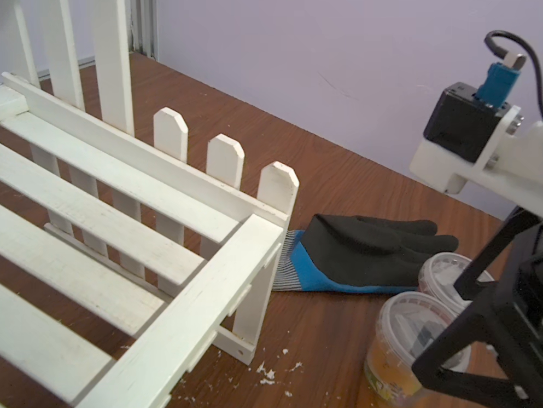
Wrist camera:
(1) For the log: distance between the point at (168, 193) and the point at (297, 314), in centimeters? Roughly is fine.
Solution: Roughly 17 cm
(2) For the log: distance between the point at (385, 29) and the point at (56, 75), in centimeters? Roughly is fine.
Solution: Roughly 43 cm
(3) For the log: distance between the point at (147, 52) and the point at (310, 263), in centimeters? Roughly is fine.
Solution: Roughly 53 cm
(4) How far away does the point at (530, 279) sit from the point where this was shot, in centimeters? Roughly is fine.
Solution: Roughly 16 cm
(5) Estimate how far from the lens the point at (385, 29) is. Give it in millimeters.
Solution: Roughly 509 mm
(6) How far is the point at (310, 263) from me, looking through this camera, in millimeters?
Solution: Roughly 363 mm
